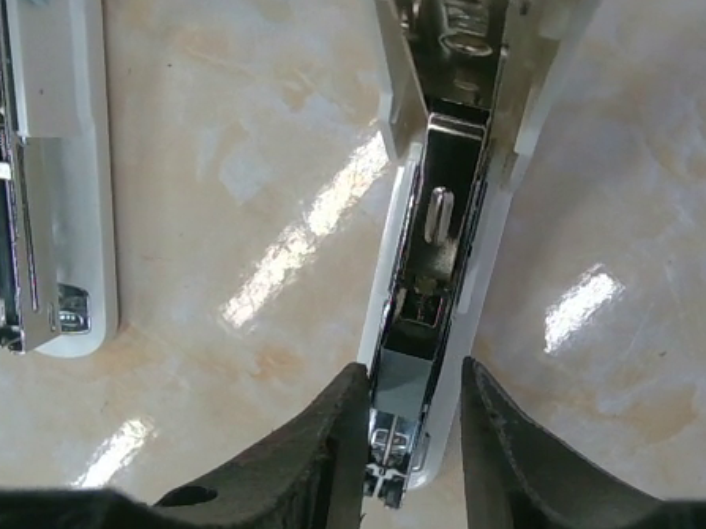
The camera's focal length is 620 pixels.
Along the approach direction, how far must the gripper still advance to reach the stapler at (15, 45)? 5.0 centimeters
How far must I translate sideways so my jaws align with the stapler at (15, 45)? 8.9 centimeters left
